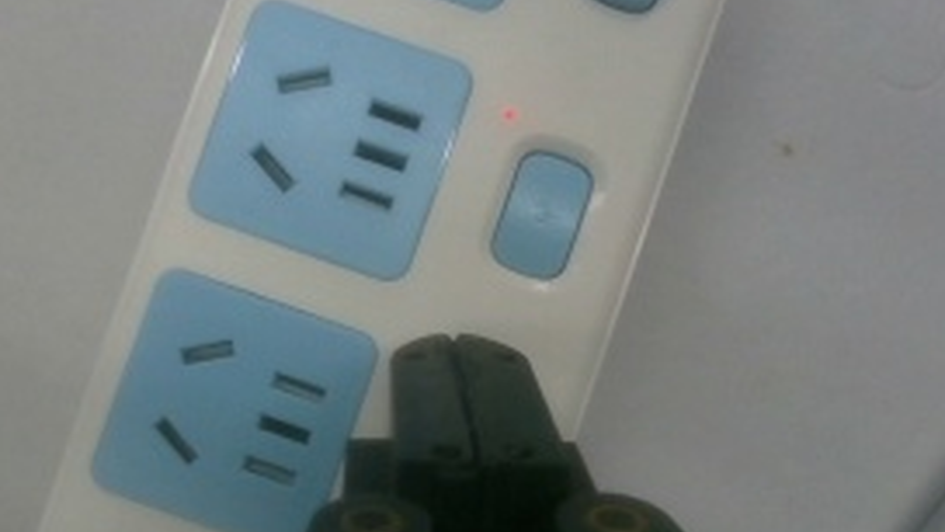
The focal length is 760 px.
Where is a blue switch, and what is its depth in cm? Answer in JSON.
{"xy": [543, 213], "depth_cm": 11.0}
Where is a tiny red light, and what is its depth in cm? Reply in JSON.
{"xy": [512, 113], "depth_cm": 11.0}
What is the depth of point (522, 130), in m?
0.110
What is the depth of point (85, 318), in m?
0.139
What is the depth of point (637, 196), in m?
0.110
